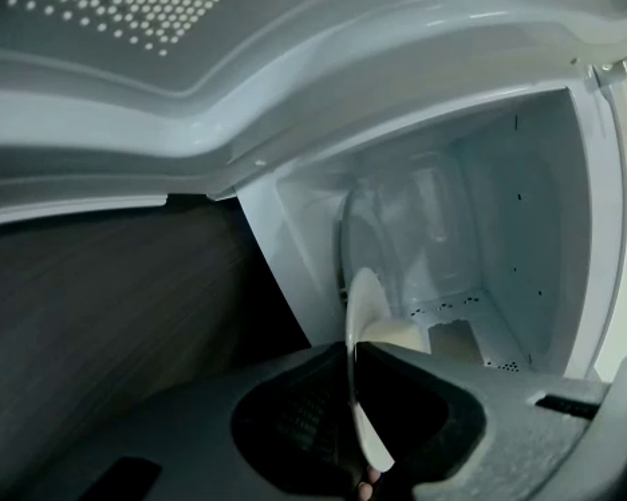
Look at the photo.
further back: the surface at x=264, y=253 or the surface at x=517, y=261:
the surface at x=517, y=261
lens-to-surface at x=346, y=205 distance:
22.9 cm
less depth (the surface at x=374, y=113 vs the surface at x=165, y=265):
the surface at x=374, y=113
range offset the surface at x=493, y=290 behind the surface at x=481, y=342:
4.1 cm
measured distance the surface at x=264, y=253 to the surface at x=481, y=342:
31.8 cm
